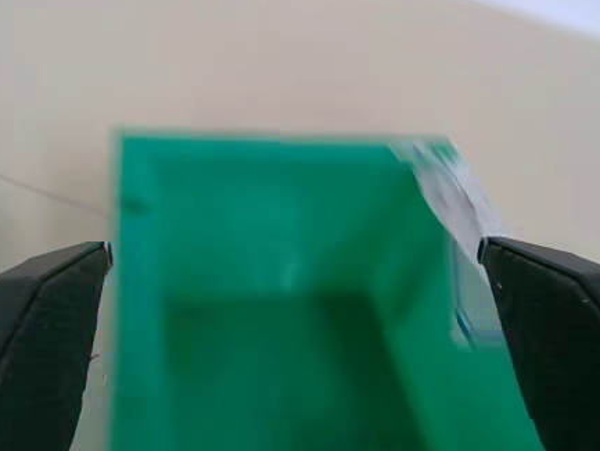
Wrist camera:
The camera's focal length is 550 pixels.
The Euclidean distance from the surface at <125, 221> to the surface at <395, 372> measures 0.124 m.
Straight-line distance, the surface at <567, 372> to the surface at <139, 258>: 0.105 m.
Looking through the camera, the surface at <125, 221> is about 0.151 m away.
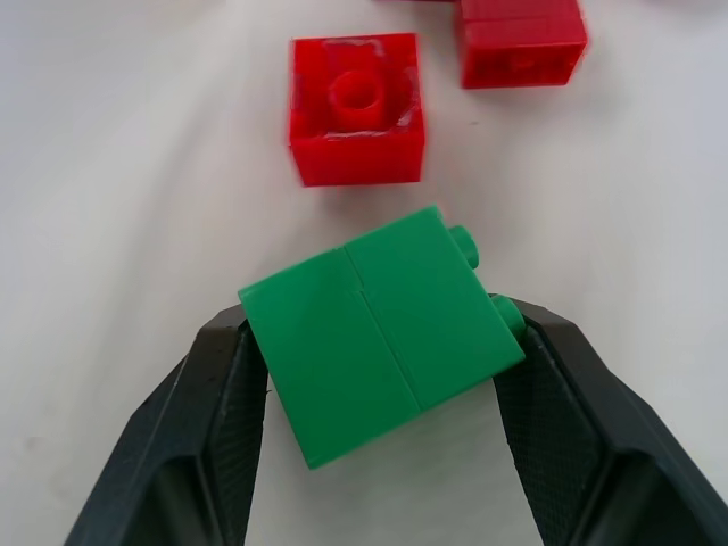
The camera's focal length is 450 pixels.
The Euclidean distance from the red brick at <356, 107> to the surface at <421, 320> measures 0.058 m.
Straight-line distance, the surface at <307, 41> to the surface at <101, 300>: 0.085 m.
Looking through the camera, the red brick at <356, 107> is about 0.110 m away.
